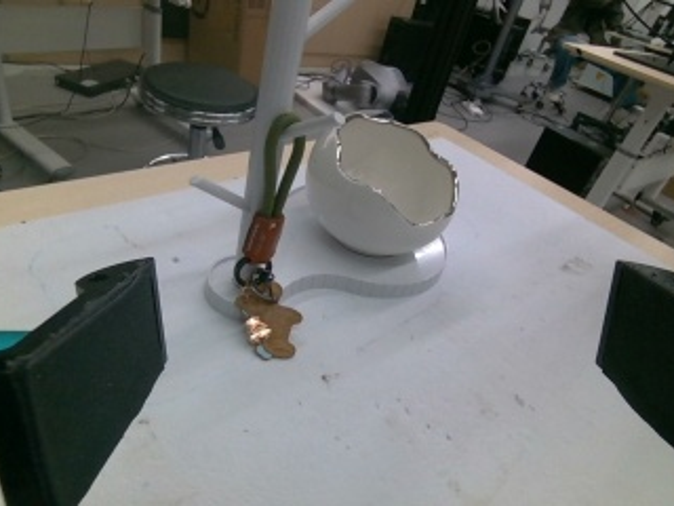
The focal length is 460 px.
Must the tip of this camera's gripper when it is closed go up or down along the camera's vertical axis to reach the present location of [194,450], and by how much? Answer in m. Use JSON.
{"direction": "down", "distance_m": 0.101}

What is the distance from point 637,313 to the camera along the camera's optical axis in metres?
0.083

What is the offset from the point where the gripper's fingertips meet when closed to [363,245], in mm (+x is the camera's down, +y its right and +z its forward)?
(-14, 13, 265)

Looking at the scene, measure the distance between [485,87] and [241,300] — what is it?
378.5 cm

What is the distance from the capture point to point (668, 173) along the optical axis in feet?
8.165

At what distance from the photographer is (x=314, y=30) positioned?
0.253 metres

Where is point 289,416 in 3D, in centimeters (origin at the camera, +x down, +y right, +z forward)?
(10.0, -2.9, 28.1)

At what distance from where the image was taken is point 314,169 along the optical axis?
0.370 metres

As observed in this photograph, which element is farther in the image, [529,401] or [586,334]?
[586,334]

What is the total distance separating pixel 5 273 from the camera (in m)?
0.315

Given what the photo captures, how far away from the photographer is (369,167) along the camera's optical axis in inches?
17.29

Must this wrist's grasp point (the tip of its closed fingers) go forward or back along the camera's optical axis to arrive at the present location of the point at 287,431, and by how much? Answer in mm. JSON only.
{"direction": "forward", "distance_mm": 159}

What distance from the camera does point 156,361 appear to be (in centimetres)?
8.4

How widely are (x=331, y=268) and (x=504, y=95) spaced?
12.210 ft

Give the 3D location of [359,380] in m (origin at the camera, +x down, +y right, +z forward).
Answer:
(0.088, 0.015, 0.315)

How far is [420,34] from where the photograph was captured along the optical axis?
298.9 cm

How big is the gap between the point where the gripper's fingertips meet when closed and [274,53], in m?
0.177

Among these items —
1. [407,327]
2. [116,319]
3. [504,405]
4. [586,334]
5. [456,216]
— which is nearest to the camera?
[116,319]

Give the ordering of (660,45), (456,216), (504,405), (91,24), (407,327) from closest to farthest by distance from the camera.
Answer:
(504,405)
(407,327)
(456,216)
(91,24)
(660,45)

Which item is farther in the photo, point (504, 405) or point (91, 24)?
point (91, 24)

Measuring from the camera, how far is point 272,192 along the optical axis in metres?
0.290

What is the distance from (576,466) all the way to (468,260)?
218 millimetres

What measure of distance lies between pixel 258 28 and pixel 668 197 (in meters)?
2.512

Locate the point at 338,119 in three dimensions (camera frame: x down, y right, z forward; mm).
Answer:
(-71, 1, 241)

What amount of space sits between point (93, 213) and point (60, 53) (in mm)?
2275

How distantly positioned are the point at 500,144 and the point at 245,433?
293.6cm

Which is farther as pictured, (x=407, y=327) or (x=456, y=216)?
(x=456, y=216)
